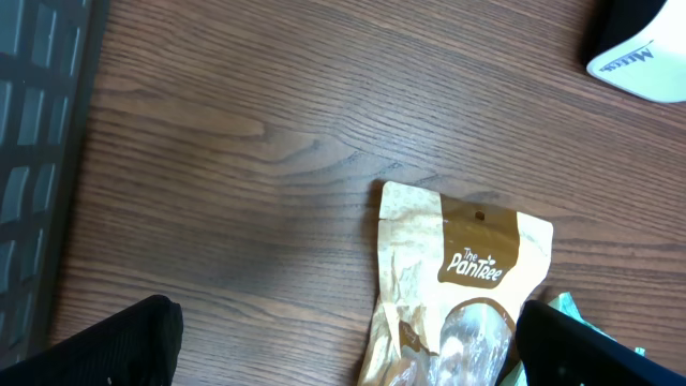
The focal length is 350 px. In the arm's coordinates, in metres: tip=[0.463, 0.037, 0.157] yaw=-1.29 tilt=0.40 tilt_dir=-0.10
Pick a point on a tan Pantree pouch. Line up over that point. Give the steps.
Tan Pantree pouch: at (465, 251)
Where the gripper would land: (309, 220)
Offset right in the image ≈ 0.103 m
Offset up in the image ≈ -0.016 m
Image right, in the arm's axes = (cos(yaw), sin(yaw)) = (cos(-1.29), sin(-1.29)) = (0.277, -0.961)
Image up, in the arm's axes = (-sin(yaw), cos(yaw)) = (0.961, 0.277)
Move = offset right * image right + offset up * image up = 0.103 * (0.277, -0.961) + (-0.016) * (0.961, 0.277) = (0.013, -0.103) m
Target = tip + move = (0.463, 0.037) + (0.013, -0.103) = (0.476, -0.066) m
Distance to move = sqrt(0.013^2 + (-0.103)^2) = 0.104 m
Lined up already (within 0.02 m)? 0.104 >= 0.02, so no
